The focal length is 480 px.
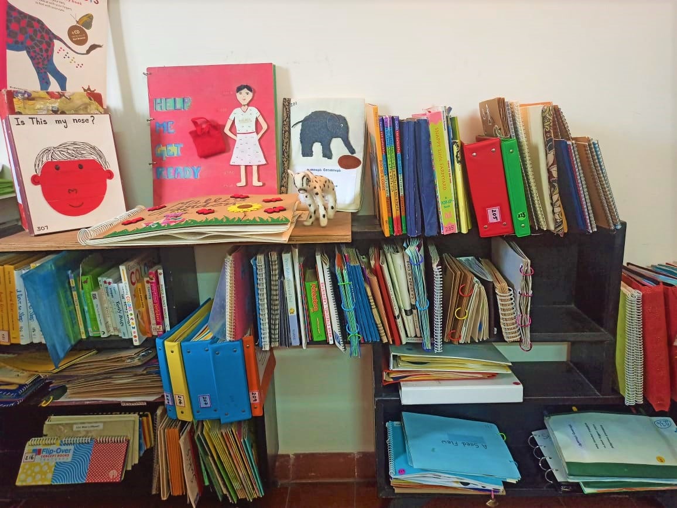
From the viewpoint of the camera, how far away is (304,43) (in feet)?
4.78

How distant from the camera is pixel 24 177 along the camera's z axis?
4.31 feet

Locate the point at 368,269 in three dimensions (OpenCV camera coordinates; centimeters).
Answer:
(8, 4, 136)

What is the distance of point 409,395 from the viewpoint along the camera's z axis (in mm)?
1398

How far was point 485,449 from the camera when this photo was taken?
4.97ft

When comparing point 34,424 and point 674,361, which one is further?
point 34,424

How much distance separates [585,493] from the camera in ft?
4.58

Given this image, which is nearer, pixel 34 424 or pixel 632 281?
pixel 632 281

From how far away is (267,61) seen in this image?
4.83 ft

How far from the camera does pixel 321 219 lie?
129 cm

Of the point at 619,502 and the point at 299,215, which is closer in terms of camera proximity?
the point at 299,215

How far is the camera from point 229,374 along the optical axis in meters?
1.38

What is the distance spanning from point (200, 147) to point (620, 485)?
160cm

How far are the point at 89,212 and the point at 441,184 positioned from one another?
1.00 metres

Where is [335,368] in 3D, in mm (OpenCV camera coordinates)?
(-12, 409, 1730)

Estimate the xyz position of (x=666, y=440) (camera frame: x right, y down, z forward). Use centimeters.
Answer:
(98, 56, 145)

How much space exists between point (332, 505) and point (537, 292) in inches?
39.2

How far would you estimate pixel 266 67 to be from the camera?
1.45 metres

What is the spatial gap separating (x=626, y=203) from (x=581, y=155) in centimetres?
39

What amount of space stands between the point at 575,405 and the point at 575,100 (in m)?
0.96

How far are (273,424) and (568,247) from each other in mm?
1165
